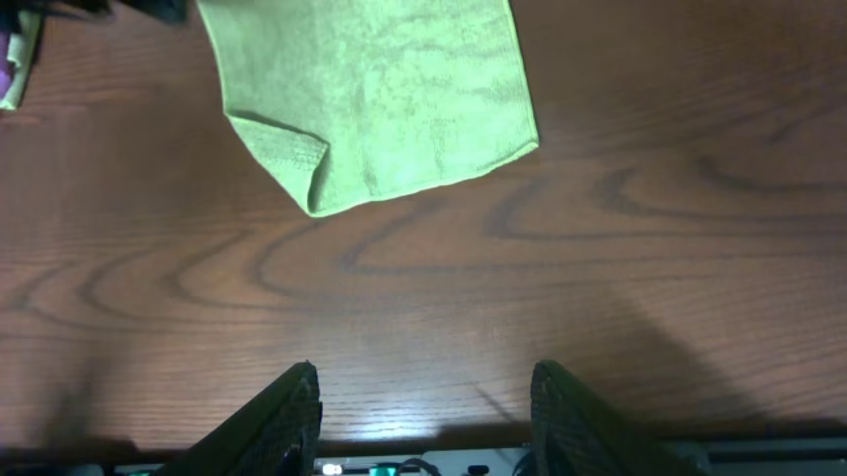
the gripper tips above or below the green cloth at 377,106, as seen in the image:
Below.
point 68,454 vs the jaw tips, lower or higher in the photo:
Lower.
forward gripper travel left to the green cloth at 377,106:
0.354 m.
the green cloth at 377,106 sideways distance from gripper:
Left by 0.043 m.
